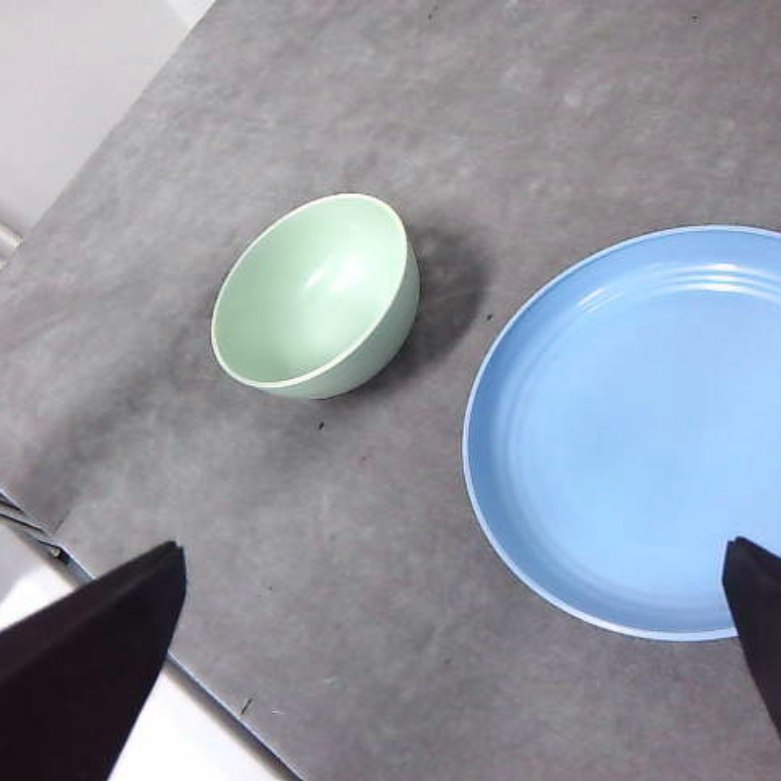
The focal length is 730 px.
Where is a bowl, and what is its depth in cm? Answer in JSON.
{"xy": [319, 293], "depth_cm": 49.1}
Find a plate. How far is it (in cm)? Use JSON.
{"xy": [700, 427], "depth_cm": 34.0}
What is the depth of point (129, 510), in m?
0.478
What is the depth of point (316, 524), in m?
0.408
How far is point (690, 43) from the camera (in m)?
0.457
